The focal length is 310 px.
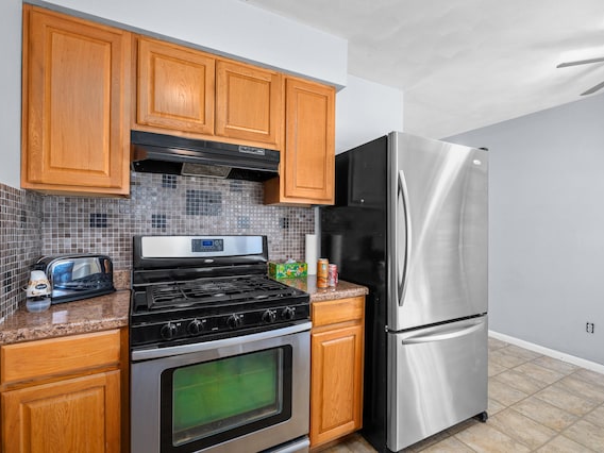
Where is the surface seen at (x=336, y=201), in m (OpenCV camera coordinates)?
(0.26, -0.19, 2.24)

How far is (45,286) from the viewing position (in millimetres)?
1363

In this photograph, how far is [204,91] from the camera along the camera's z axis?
1.72m

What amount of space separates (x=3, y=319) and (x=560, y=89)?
4149mm

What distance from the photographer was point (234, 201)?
6.99 feet

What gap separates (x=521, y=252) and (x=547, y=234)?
333mm

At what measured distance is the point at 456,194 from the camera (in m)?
1.89

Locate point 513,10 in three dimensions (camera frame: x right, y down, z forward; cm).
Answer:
(124, -127, 174)

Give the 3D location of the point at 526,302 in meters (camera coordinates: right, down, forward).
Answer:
(2.53, 0.85, 3.33)

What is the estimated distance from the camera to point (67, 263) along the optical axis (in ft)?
4.90

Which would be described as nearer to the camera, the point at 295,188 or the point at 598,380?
the point at 295,188

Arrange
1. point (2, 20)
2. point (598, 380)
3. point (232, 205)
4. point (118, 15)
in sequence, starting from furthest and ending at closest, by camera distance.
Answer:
point (598, 380) > point (232, 205) > point (118, 15) > point (2, 20)

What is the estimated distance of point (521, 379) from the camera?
264cm

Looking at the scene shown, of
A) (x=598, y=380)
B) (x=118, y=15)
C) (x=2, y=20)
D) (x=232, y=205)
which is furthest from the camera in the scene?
(x=598, y=380)

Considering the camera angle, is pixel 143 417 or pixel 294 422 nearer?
pixel 143 417

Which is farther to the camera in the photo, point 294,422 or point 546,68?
point 546,68

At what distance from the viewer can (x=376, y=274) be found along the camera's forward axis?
71.4 inches

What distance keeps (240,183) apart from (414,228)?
1193 mm

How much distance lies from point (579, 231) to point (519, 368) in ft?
4.81

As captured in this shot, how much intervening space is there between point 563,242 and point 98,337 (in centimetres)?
392

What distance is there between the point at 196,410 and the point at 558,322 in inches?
139

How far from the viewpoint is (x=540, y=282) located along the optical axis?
126 inches

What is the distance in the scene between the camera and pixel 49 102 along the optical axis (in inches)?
55.8
